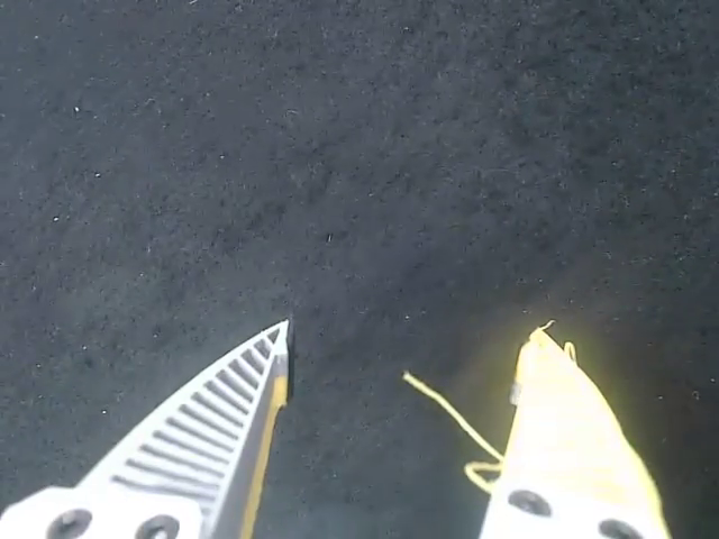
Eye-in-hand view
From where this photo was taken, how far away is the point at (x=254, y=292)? Maybe 21.3 cm.
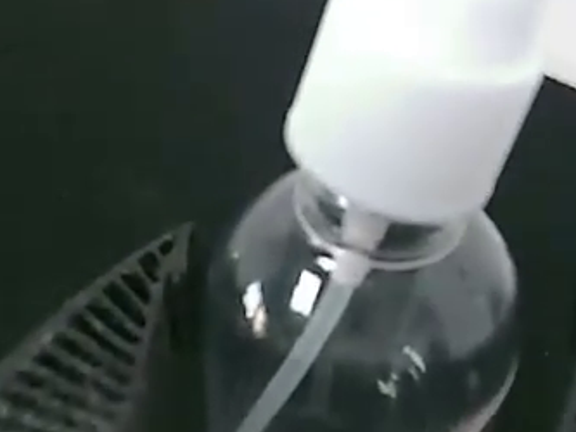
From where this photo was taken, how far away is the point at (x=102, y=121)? Maybe 25.4 cm.
